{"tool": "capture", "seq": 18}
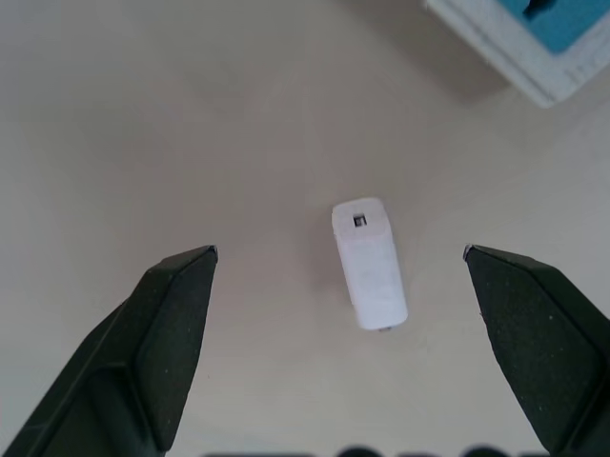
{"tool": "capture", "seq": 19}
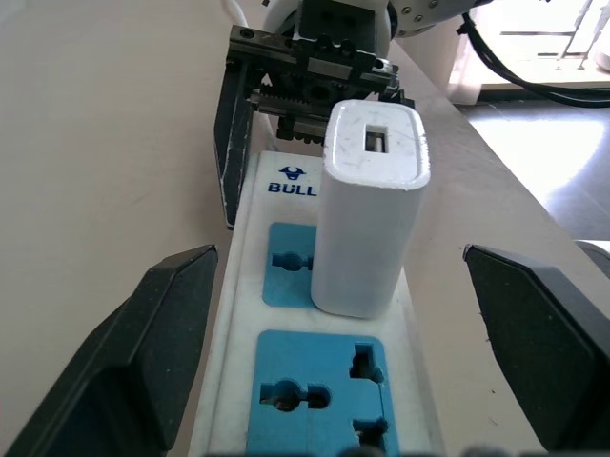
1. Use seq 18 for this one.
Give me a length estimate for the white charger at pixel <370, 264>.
About 2.1 in.
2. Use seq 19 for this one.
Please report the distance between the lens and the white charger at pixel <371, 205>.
About 3.2 in.
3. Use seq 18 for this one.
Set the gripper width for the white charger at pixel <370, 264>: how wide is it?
About 0.8 in.
